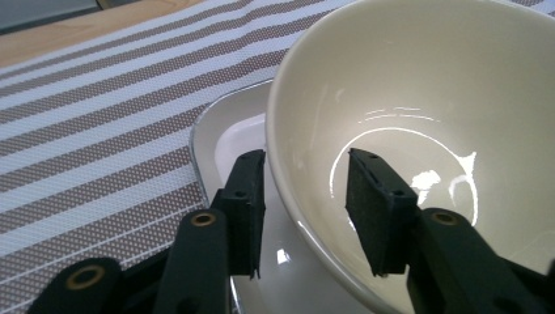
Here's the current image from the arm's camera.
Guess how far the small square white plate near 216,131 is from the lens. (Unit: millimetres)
It's about 154 millimetres away.
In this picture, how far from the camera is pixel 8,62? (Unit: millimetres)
Looks like 212 millimetres.
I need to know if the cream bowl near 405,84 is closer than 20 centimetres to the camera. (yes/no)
yes
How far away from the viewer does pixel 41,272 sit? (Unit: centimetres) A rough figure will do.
Roughly 13 centimetres.
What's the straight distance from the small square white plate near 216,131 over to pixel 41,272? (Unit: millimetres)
They're about 102 millimetres apart.
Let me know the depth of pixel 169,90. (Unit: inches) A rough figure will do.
Pixel 169,90 sits about 7 inches away.
